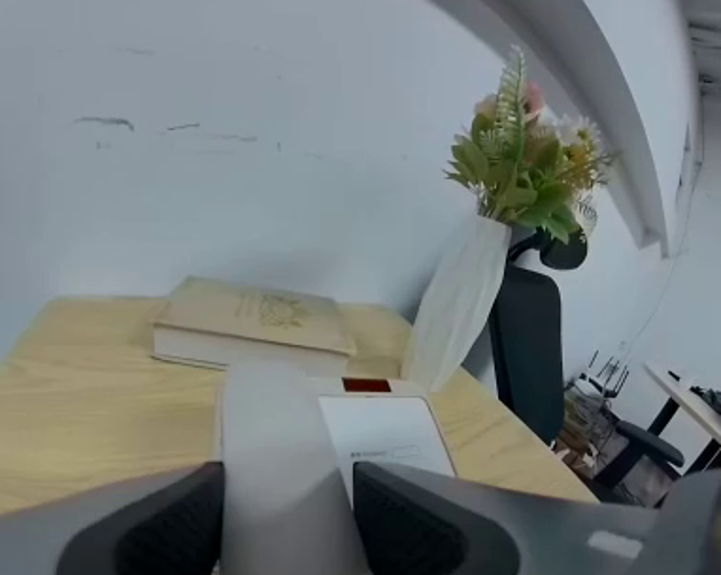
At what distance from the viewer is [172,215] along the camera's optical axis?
0.341 metres

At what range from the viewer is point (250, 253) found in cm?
42.3

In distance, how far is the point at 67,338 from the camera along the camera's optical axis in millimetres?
213

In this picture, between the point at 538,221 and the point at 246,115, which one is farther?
the point at 246,115

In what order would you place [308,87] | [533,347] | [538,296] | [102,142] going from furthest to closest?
1. [538,296]
2. [533,347]
3. [308,87]
4. [102,142]

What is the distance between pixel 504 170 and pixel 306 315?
265 mm

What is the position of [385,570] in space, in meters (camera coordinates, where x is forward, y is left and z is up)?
(0.062, -0.013, -0.083)

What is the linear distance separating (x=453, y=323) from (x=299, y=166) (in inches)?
12.26

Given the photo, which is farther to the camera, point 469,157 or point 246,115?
point 246,115

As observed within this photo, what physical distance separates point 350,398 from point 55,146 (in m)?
0.462

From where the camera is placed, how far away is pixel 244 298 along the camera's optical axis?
13.52 inches

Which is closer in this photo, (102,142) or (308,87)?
(102,142)

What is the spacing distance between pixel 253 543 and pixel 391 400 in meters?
0.152

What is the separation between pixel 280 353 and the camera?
27.9 cm

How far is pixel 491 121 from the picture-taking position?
27.1 centimetres

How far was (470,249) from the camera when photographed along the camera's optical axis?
299 mm

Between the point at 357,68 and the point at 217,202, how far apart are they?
304mm

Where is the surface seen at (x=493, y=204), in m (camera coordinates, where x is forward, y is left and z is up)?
(0.290, -0.136, 0.085)

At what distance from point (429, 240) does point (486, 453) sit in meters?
0.429

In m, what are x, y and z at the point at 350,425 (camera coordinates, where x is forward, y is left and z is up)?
(0.174, 0.004, -0.090)

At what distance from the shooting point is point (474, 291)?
0.979 feet

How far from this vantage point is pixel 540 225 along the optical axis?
10.33 inches

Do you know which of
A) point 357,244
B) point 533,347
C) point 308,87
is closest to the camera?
point 308,87
